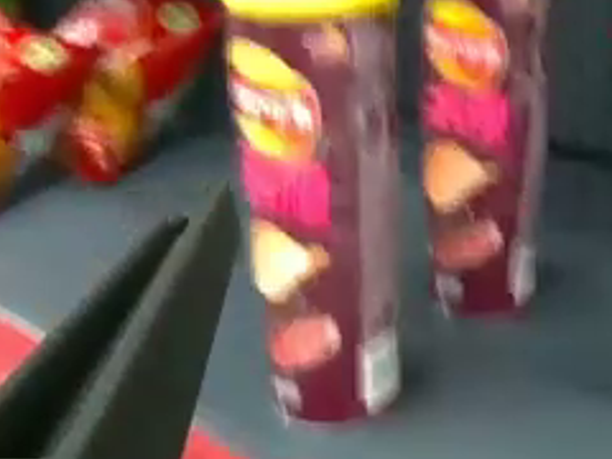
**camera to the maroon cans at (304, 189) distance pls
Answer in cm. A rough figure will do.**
35 cm

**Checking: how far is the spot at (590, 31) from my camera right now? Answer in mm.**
527 mm

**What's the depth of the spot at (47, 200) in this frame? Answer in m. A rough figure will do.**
0.70 m

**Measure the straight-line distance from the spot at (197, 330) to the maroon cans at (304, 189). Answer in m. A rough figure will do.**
0.24 m

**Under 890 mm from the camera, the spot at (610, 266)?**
yep

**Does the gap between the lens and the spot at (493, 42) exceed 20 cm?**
yep

